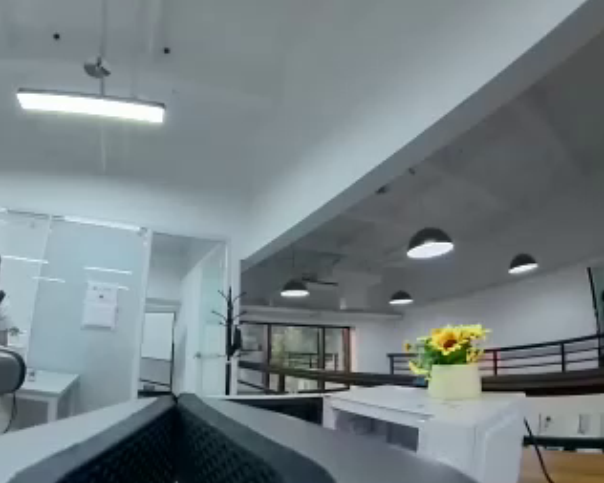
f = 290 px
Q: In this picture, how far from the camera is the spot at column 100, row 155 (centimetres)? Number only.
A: 265
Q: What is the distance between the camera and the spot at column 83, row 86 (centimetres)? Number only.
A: 213
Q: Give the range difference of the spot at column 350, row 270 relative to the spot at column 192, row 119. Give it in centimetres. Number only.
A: 311
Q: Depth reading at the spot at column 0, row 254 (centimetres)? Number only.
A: 178
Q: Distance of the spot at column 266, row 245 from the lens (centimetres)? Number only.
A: 279
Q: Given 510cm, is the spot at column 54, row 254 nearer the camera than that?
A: Yes.
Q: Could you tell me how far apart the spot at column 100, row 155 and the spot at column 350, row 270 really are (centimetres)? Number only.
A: 491
